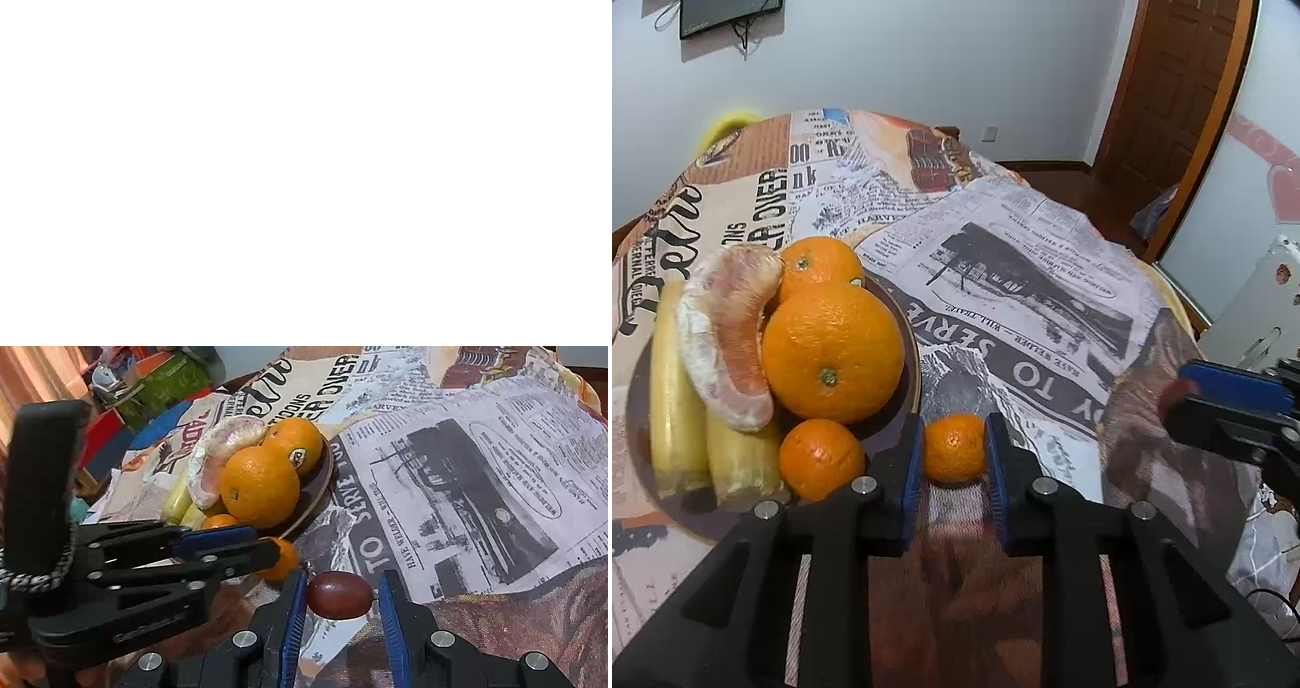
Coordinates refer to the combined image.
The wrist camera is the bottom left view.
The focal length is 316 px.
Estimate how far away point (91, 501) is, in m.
0.968
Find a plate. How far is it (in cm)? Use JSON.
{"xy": [326, 477], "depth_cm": 26.6}
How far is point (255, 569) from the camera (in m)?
0.169
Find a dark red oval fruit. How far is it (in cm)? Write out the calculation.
Position in the image: (339, 595)
Endpoints: (336, 620), (343, 571)
Span in pixels = √((343 - 336)² + (620 - 571)²) = 49 px
Physical span ≈ 2.0 cm
Distance from the camera = focal length · physical span / span in pixels = 316 · 2.0 / 49 = 12.9 cm
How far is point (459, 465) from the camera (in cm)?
25.1
